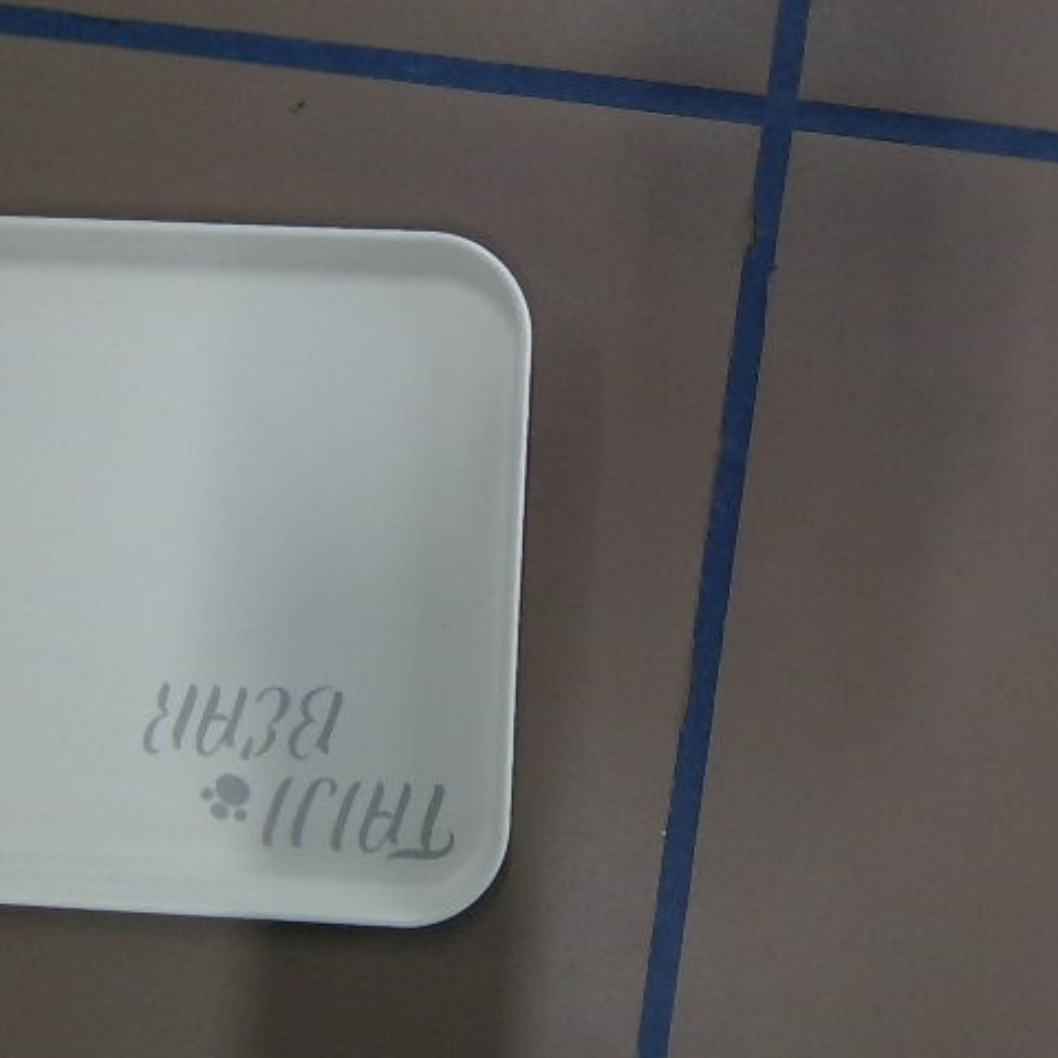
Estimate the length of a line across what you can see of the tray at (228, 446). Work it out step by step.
Physical span ≈ 22.8 cm
Opposite edges: (209, 914), (233, 224)
Span in the image = sqrt((233 - 209)^2 + (914 - 224)^2) = 690 px
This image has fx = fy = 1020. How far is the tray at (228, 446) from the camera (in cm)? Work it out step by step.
Depth = focal length * physical span / span in the image = 1020 * 22.8 / 690 = 33.7 cm
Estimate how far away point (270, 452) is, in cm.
33.9
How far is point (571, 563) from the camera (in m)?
0.339
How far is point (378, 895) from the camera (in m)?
0.336
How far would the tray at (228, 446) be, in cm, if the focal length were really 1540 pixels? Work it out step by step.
Depth = focal length * physical span / span in the image = 1540 * 22.8 / 690 = 50.9 cm
